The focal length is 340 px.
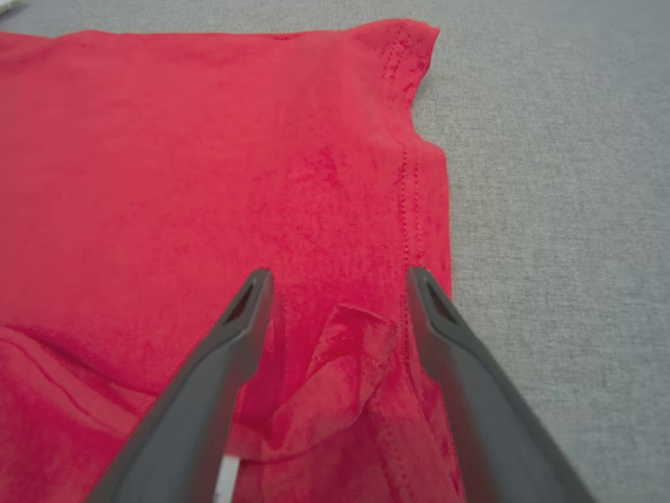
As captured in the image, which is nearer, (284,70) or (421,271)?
(421,271)

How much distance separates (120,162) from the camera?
0.151 m

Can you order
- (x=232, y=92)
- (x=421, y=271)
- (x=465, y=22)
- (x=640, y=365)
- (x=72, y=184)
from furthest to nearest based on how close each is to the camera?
(x=465, y=22) > (x=232, y=92) > (x=72, y=184) > (x=640, y=365) > (x=421, y=271)

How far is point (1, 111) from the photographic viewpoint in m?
0.161

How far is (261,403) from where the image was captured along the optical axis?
0.109 metres

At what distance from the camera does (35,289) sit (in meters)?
0.128

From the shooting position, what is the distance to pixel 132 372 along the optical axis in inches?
4.61

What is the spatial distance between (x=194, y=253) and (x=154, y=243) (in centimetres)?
1.8

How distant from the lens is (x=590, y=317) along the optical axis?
0.131m

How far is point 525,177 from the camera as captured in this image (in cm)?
15.6

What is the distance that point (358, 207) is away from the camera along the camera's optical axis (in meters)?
0.133

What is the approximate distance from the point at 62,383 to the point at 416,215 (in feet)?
0.459

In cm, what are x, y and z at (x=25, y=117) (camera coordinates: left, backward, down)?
(15.3, -16.1, -6.7)

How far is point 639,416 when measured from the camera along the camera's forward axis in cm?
11.9

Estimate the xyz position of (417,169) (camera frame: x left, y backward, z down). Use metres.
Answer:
(-0.033, -0.138, -0.033)

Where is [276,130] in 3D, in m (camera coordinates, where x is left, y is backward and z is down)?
(0.027, -0.156, -0.055)

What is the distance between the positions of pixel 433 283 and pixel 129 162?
14.0cm

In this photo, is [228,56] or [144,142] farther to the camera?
[228,56]

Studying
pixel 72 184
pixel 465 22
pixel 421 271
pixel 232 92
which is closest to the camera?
pixel 421 271

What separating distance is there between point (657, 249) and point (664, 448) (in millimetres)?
78

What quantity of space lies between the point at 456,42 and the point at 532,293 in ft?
0.503

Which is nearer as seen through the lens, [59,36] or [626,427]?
[626,427]

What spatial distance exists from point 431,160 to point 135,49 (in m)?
0.171
